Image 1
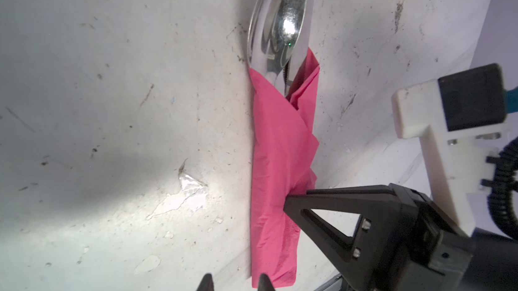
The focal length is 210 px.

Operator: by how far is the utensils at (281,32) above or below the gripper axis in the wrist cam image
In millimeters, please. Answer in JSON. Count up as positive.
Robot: {"up_mm": 100}
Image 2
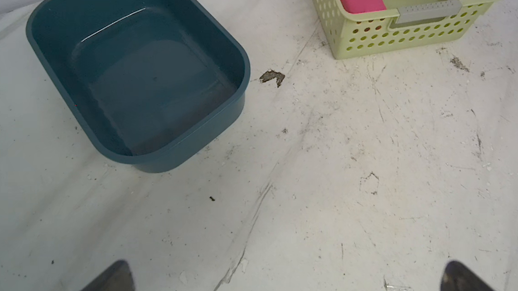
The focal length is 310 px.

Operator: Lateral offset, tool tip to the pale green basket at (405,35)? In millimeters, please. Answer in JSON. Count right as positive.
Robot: {"right_mm": 151}
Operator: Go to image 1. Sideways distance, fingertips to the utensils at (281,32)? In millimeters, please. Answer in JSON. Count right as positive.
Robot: {"right_mm": 31}
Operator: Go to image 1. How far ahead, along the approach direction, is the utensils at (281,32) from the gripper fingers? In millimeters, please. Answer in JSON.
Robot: {"value_mm": 101}
